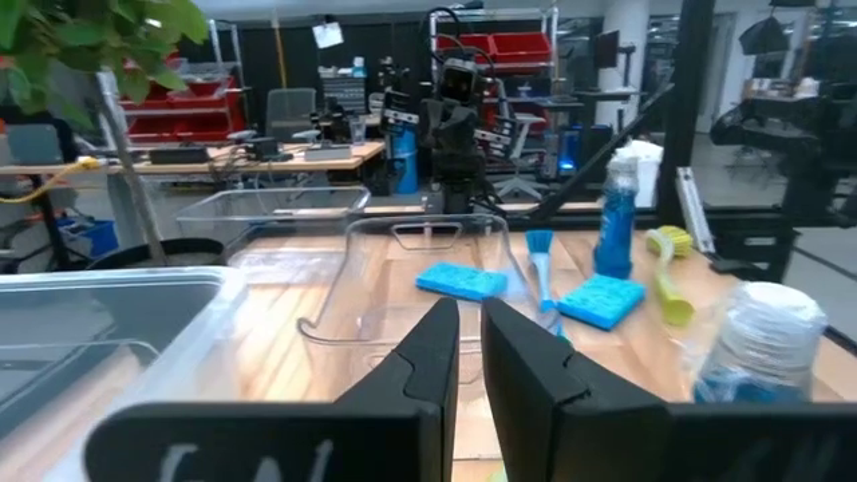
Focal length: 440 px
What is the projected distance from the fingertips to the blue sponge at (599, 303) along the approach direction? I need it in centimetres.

33.1

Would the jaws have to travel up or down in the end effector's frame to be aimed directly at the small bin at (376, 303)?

down

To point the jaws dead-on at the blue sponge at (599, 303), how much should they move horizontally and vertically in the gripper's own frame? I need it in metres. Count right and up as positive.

(+0.173, -0.168)

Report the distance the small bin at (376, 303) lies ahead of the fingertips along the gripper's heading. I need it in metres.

0.372

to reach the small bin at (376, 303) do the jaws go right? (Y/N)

N.

